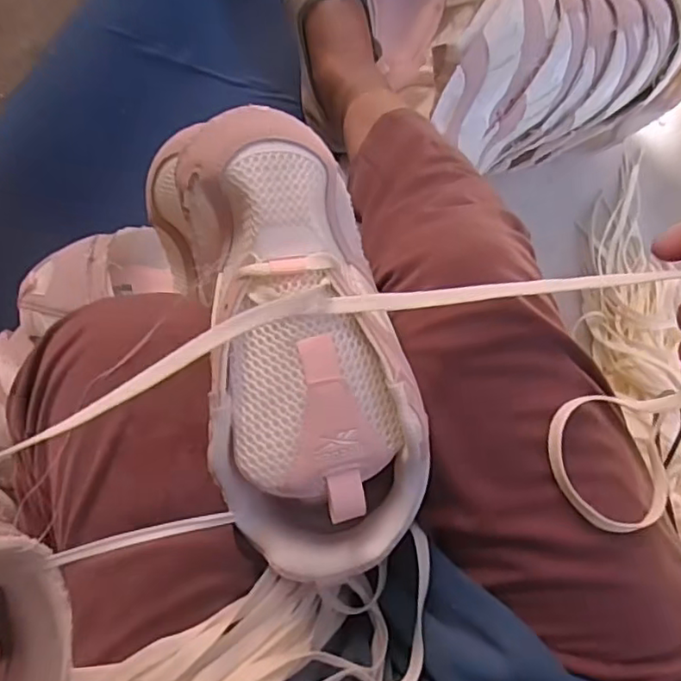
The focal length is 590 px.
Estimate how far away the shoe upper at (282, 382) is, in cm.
27.4
